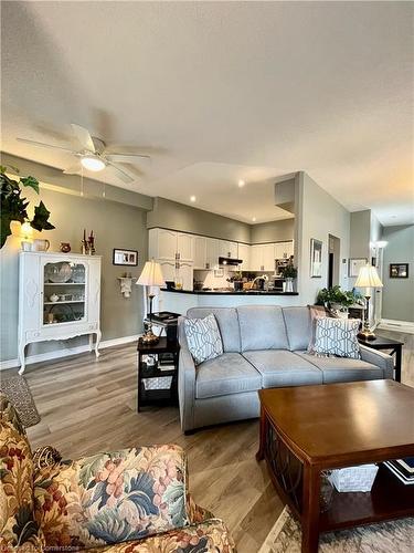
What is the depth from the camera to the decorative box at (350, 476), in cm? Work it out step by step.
Opposite edges: (328, 478), (377, 470)
Real span parallel to the image plane ≈ 27.2 cm
Span in pixels = √((377 - 328)² + (478 - 470)²) = 50 px
Focal length ≈ 260 px
Depth = focal length · real span / span in pixels = 260 · 27.2 / 50 = 141.4 cm
